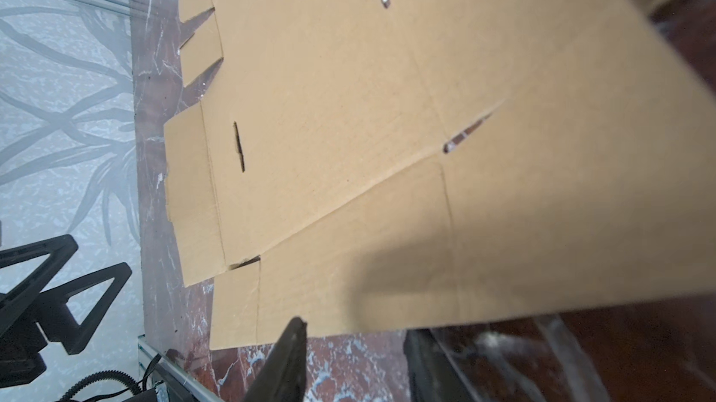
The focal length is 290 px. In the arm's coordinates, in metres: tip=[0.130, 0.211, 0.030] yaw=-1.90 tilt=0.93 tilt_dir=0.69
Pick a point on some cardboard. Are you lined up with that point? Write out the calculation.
Cardboard: pixel (604, 194)
Going straight down, the gripper lands at: (389, 313)
Error right in the image ≈ 0.059 m
Error up in the image ≈ 0.047 m
Image right, in the arm's axes = (cos(yaw), sin(yaw)) = (cos(-1.90), sin(-1.90)) = (-0.323, -0.946)
Image up, in the arm's axes = (-sin(yaw), cos(yaw)) = (0.946, -0.323)
Move = error right × image right + error up × image up = 0.059 × (-0.323, -0.946) + 0.047 × (0.946, -0.323) = (0.025, -0.071) m
New position = tip + move = (0.130, 0.211) + (0.025, -0.071) = (0.155, 0.140) m
Length of the move = √(0.025² + (-0.071)²) = 0.075 m
Lined up (within 0.02 m)? 0.075 ≥ 0.02, so no
